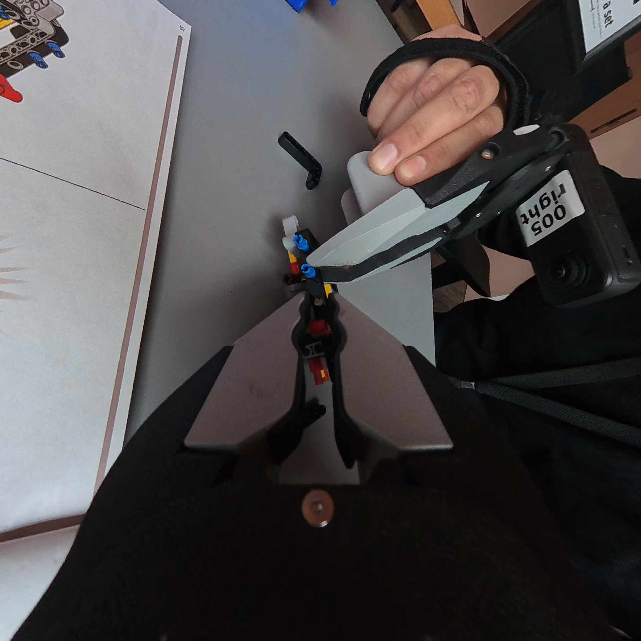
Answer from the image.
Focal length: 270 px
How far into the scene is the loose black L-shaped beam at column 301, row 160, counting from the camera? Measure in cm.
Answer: Its depth is about 21.2cm.
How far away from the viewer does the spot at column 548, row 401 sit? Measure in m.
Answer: Approximately 0.271m.
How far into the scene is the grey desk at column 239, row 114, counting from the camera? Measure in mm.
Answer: Looks like 184mm.
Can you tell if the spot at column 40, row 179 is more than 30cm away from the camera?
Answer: no
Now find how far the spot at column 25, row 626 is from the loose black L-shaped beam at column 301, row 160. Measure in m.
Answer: About 0.244m apart.
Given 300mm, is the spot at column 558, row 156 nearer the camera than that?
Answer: yes
